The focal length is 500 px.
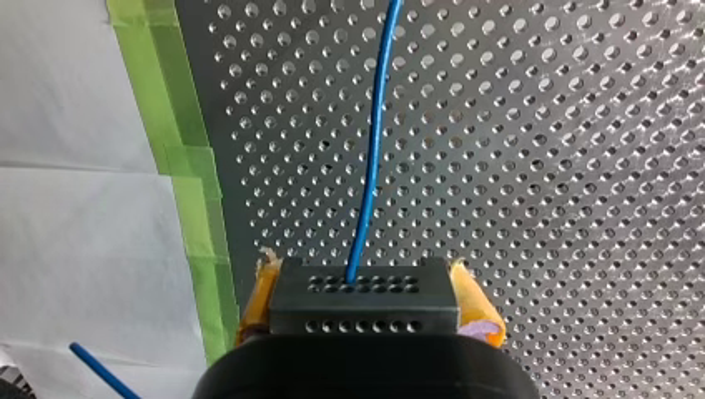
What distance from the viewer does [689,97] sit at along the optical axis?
0.34 meters

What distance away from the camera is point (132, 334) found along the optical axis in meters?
0.53

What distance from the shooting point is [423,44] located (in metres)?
0.34

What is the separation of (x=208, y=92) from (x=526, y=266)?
292 mm

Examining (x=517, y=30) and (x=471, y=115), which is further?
(x=471, y=115)

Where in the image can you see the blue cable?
(371,142)

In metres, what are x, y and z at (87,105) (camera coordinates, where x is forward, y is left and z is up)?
(0.398, 0.212, 0.085)

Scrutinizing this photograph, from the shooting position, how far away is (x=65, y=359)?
587 mm

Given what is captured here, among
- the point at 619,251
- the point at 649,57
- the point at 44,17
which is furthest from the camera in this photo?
the point at 619,251

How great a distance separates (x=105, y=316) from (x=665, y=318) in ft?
1.76

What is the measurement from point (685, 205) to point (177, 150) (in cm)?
39.7

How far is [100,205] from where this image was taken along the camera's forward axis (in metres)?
0.45

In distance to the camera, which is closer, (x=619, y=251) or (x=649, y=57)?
(x=649, y=57)

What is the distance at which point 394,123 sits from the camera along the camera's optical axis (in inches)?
14.71

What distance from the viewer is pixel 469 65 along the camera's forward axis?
34.7cm

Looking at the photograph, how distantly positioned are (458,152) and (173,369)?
1.274 ft

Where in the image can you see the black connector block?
(363, 293)

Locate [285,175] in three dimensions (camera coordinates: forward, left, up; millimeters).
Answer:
(406, 57, 31)

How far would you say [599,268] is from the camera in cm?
41.4
